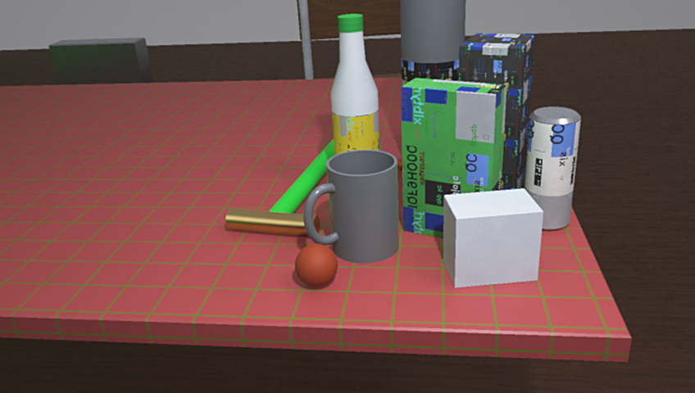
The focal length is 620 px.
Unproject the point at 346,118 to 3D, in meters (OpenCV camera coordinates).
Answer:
(-0.002, -0.097, 0.767)

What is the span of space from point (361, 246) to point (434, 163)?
120 mm

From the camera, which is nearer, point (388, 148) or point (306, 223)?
point (306, 223)

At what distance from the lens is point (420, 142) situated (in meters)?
0.669

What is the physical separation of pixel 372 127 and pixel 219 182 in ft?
0.835

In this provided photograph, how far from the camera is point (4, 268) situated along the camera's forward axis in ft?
2.287

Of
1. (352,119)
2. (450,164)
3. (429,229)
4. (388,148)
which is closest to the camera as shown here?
(450,164)

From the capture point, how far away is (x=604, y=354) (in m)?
0.542

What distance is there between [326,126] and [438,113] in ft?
1.557

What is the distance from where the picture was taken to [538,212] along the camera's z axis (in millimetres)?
584

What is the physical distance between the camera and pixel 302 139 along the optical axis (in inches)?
41.03

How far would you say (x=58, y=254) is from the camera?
2.367 feet

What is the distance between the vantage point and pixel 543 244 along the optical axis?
681mm

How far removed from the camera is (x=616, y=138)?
272.1 centimetres

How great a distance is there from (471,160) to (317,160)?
0.291 metres

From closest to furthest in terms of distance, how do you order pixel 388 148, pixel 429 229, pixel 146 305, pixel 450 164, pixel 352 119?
1. pixel 146 305
2. pixel 450 164
3. pixel 429 229
4. pixel 352 119
5. pixel 388 148

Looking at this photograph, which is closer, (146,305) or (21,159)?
(146,305)

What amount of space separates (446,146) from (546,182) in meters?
0.122

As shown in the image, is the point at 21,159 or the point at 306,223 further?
the point at 21,159

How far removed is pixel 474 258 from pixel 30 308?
0.447 m

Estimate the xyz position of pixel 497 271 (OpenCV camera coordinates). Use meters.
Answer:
(0.148, 0.074, 0.608)

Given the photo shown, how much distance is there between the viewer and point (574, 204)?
2.161 metres

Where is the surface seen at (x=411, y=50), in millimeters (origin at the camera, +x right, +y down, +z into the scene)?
(87, -197, 832)
